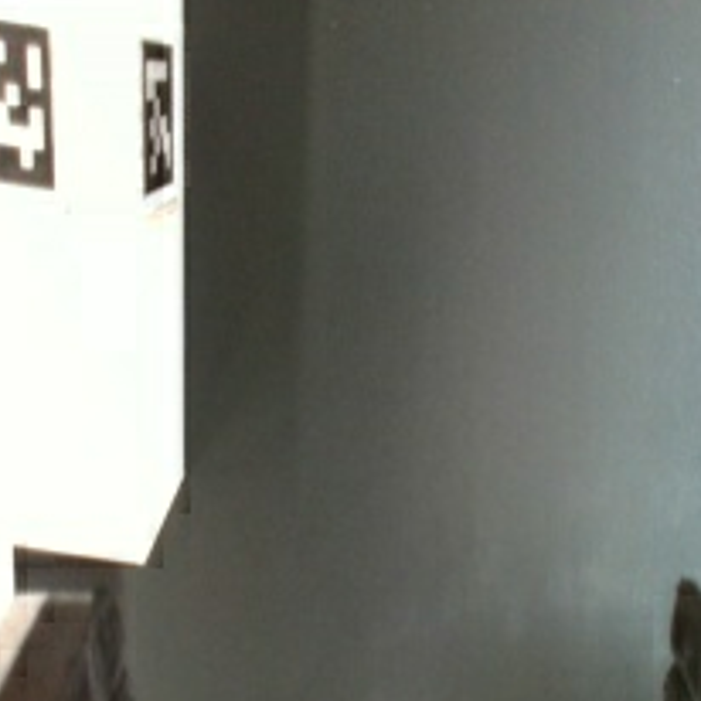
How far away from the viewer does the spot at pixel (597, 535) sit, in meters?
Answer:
Roughly 0.165 meters
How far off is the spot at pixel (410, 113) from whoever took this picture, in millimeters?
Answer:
Roughly 148 millimeters
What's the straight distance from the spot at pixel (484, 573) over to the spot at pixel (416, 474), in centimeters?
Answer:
Roughly 2.9 centimeters
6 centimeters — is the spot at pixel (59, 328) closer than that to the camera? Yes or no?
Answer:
No
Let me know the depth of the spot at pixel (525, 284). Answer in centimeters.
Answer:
Roughly 15.4 centimeters
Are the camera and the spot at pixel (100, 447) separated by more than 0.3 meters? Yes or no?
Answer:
No
